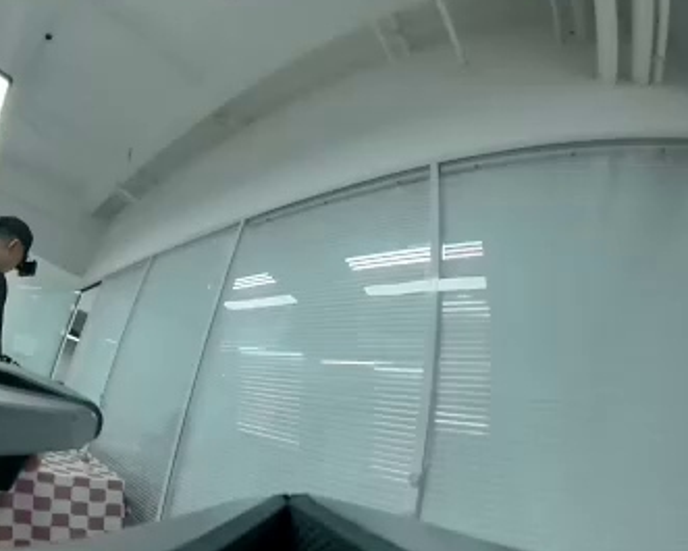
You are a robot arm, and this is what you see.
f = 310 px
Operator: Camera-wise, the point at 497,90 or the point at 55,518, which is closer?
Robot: point at 55,518
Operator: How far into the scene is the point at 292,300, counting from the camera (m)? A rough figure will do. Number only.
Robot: 1.3
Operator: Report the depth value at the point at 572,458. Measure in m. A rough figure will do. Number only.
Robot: 0.6
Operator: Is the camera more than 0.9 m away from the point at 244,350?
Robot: yes
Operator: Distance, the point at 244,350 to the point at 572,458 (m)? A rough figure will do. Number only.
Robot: 1.2
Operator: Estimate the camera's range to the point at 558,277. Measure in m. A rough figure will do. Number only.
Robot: 0.9
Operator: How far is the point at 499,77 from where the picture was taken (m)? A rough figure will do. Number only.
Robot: 1.4
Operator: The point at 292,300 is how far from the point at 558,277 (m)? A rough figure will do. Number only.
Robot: 1.0
